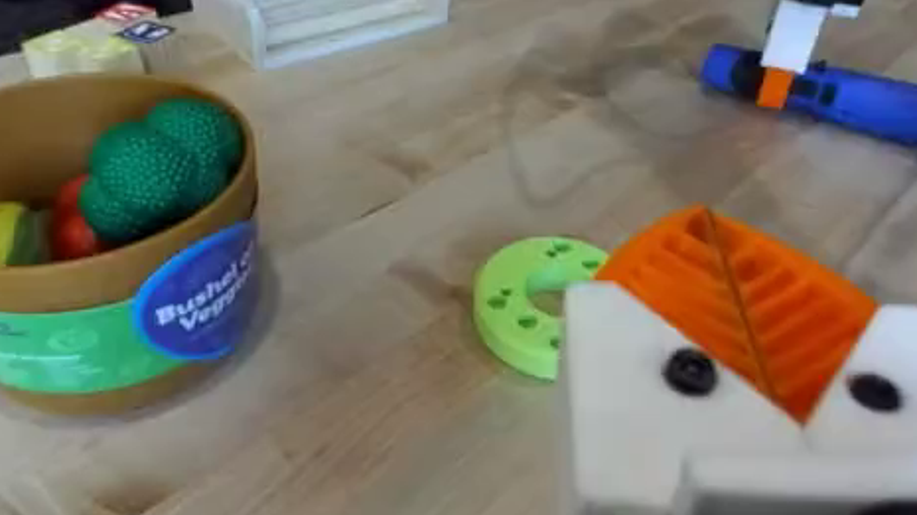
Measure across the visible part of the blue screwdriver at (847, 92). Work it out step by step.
Actual size ≈ 4.1 cm
Opposite edges: (840, 122), (853, 71)
Apparent size = √((853 − 840)² + (122 − 71)²) = 53 px
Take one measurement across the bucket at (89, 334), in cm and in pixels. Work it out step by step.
Actual size ≈ 15.5 cm
Opposite edges: (80, 75), (80, 413)
Apparent size = 413 − 75 = 338 px
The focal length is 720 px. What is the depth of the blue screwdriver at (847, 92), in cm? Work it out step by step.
Distance from the camera = focal length × actual size ÷ apparent size = 720 × 4.1 ÷ 53 = 55.7 cm
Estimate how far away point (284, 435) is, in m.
0.31
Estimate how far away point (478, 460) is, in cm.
31.3
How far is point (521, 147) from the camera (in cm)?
51.0
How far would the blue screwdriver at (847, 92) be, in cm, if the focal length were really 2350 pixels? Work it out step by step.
Distance from the camera = focal length × actual size ÷ apparent size = 2350 × 4.1 ÷ 53 = 181.8 cm
